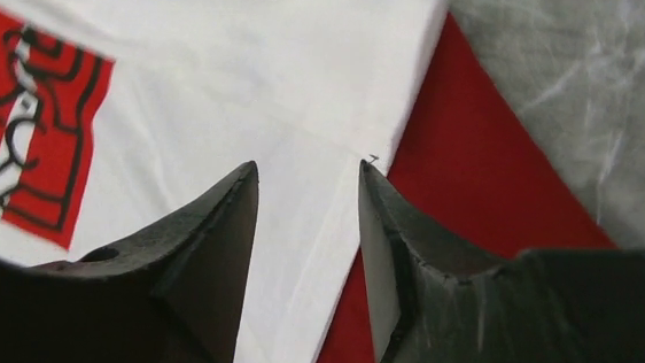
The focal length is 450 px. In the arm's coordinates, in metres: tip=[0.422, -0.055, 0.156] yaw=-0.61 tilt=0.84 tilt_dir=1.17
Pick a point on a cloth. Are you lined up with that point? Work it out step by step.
Cloth: pixel (469, 167)
Spot straight below the gripper: (358, 141)
Gap right in the picture ≈ 0.062 m
Gap up in the picture ≈ -0.015 m
Picture right, in the arm's axes = (cos(yaw), sin(yaw)) = (cos(-0.61), sin(-0.61)) = (0.820, -0.573)
Picture up, in the arm's axes = (-sin(yaw), cos(yaw)) = (0.573, 0.820)
Move = gap right × picture right + gap up × picture up = 0.062 × (0.820, -0.573) + (-0.015) × (0.573, 0.820) = (0.042, -0.048) m
Target = tip + move = (0.422, -0.055) + (0.042, -0.048) = (0.464, -0.103) m
Length of the move = √(0.042² + (-0.048)²) = 0.064 m
Lined up (within 0.02 m)? 0.064 ≥ 0.02, so no
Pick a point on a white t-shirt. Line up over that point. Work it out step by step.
White t-shirt: pixel (125, 62)
Spot straight below the gripper: (358, 141)
Gap right in the picture ≈ -0.175 m
Gap up in the picture ≈ 0.050 m
Picture right, in the arm's axes = (cos(yaw), sin(yaw)) = (cos(-0.61), sin(-0.61)) = (0.820, -0.573)
Picture up, in the arm's axes = (-sin(yaw), cos(yaw)) = (0.573, 0.820)
Move = gap right × picture right + gap up × picture up = -0.175 × (0.820, -0.573) + 0.050 × (0.573, 0.820) = (-0.115, 0.141) m
Target = tip + move = (0.422, -0.055) + (-0.115, 0.141) = (0.307, 0.086) m
Length of the move = √((-0.115)² + 0.141²) = 0.182 m
Lined up already (within 0.02 m)? 0.182 ≥ 0.02, so no
